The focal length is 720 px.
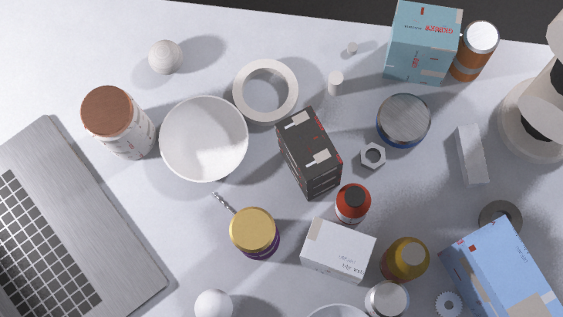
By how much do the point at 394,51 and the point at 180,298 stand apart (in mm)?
499

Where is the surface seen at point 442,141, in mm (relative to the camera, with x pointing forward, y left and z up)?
(1154, -258, 27)

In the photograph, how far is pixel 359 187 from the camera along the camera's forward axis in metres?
1.025

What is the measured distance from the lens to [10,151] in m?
1.173

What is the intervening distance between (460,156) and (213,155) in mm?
393

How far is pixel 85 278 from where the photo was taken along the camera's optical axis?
1.120m

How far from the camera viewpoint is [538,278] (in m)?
0.902

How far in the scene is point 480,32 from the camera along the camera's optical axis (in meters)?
1.051

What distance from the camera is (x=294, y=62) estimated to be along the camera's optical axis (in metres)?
1.197

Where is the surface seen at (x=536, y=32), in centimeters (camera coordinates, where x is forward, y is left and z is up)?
(187.9, -66.7, 33.1)

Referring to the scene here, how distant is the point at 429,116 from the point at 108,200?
52.3 centimetres

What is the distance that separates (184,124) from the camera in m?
1.173

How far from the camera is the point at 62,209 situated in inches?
45.18

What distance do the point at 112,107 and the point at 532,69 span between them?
0.670 metres

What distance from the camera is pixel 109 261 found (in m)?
1.125

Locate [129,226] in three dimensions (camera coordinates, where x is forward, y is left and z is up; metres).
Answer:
(1.143, 0.239, -0.107)
